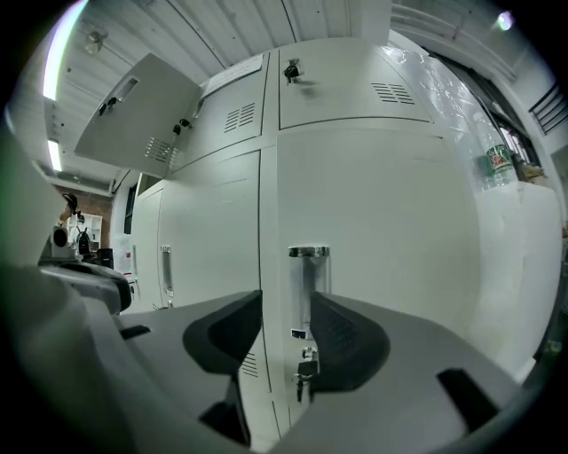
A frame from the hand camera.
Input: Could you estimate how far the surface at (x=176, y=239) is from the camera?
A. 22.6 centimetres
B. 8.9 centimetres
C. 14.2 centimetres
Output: A. 22.6 centimetres
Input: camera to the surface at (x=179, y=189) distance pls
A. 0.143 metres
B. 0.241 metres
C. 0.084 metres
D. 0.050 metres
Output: B. 0.241 metres
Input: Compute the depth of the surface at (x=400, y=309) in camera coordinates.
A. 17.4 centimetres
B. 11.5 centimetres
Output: B. 11.5 centimetres
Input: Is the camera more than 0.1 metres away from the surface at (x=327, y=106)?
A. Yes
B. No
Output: A. Yes
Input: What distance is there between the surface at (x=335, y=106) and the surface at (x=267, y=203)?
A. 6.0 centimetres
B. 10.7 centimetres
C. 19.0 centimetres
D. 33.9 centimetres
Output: C. 19.0 centimetres
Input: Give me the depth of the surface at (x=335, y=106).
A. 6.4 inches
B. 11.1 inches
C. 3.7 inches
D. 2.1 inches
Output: A. 6.4 inches
